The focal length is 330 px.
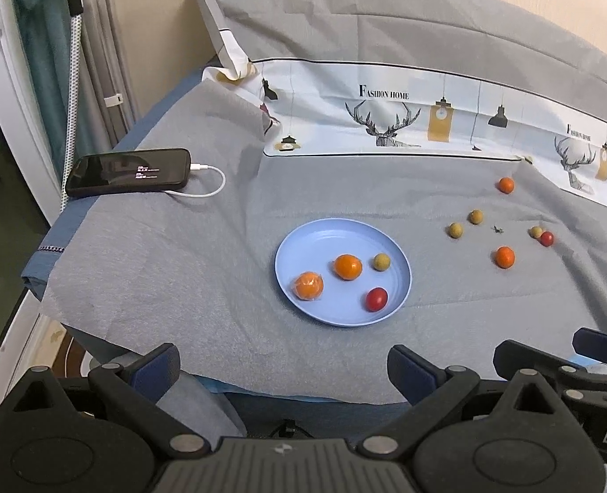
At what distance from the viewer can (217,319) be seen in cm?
33.5

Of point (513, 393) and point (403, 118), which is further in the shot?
point (403, 118)

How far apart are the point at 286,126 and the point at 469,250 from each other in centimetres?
50.6

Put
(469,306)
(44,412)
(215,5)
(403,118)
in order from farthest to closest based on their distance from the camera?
1. (403,118)
2. (215,5)
3. (469,306)
4. (44,412)

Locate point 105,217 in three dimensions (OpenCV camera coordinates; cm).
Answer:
(-22.1, -3.6, 32.0)

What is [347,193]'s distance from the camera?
0.623m

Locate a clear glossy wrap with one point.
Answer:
(308, 285)

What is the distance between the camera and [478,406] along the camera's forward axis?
0.263 feet

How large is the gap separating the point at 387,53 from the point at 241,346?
70.6 cm

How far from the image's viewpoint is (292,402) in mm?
357

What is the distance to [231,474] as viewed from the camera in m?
0.048

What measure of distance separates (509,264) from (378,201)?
0.899 ft

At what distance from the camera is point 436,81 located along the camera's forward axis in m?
0.690

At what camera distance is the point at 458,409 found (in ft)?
0.238

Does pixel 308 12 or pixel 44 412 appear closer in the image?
pixel 44 412

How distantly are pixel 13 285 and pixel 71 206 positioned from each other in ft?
2.754

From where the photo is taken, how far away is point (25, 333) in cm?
78.1

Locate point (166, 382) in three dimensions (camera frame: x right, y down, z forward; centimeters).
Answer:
(-5.4, 5.3, 11.5)
